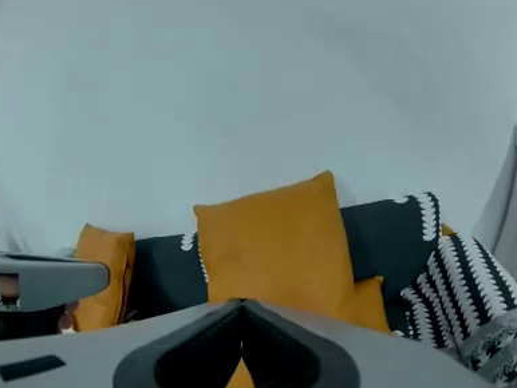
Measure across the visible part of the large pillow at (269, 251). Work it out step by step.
Physical size ≈ 32.8 cm
Edges: (204, 262), (346, 239)
Size in pixels = √((346 - 204)² + (262 - 239)²) = 144 px
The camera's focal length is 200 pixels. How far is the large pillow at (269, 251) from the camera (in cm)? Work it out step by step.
Depth = focal length × physical size / size in pixels = 200 × 32.8 / 144 = 45.6 cm
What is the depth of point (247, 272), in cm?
41.5
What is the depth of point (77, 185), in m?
0.701
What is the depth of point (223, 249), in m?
0.455
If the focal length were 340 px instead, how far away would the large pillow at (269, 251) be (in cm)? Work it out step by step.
Depth = focal length × physical size / size in pixels = 340 × 32.8 / 144 = 77.4 cm
